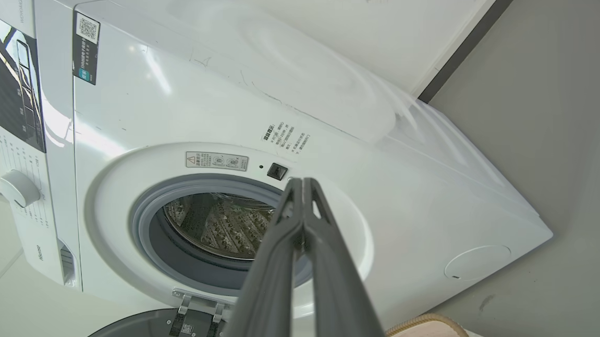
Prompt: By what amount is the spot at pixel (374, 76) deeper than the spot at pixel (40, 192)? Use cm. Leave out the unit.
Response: 37.3

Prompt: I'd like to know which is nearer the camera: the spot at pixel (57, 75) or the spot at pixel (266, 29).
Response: spot at pixel (57, 75)

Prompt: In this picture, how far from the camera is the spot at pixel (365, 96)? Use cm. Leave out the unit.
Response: 47.7

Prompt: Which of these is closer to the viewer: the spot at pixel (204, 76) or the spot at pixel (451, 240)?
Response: spot at pixel (204, 76)

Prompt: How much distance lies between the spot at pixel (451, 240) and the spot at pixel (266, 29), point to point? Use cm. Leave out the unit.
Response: 50.7

